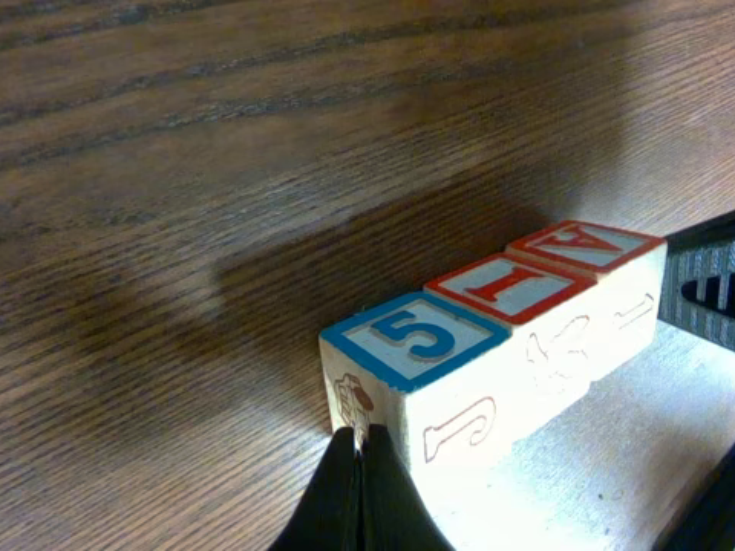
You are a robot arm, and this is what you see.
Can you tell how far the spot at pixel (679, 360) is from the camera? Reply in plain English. The picture puts the spot at pixel (679, 360) at a depth of 23.7 cm.
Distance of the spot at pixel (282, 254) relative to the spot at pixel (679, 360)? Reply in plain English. The vector from the spot at pixel (679, 360) to the spot at pixel (282, 254) has a length of 22.0 cm.
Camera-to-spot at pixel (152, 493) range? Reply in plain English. From the viewpoint of this photo, the spot at pixel (152, 493) is 9.6 cm away.
